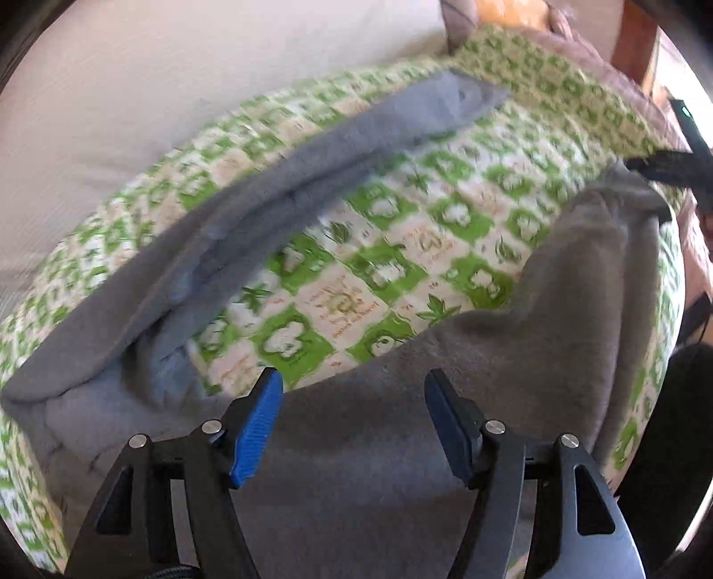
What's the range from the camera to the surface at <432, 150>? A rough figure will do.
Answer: ~0.23 metres
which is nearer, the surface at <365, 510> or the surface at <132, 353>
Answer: The surface at <365, 510>
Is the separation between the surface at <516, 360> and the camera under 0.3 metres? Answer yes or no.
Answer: Yes
